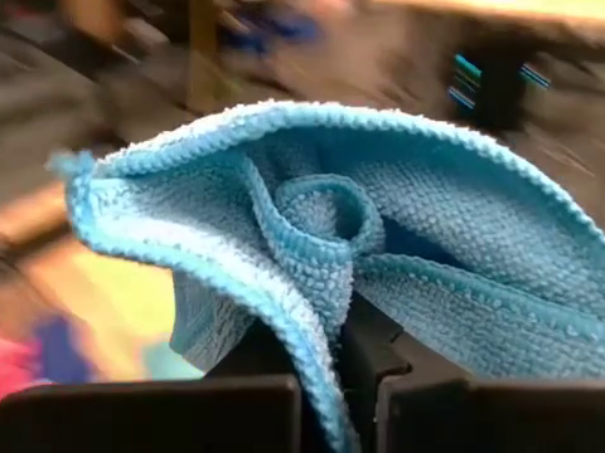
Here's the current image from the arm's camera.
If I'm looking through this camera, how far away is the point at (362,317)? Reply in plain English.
The z-distance from the camera to the point at (362,317) is 8.3 cm.
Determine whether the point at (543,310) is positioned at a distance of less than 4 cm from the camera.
no
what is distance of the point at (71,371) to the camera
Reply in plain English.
Relative to the camera, the point at (71,371) sits at a depth of 52.2 cm.
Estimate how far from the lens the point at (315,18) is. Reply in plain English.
The camera sees the point at (315,18) at a depth of 314.6 cm.
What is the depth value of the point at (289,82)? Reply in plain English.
Seen from the camera, the point at (289,82) lies at a depth of 343.6 cm.
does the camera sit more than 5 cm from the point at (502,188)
yes
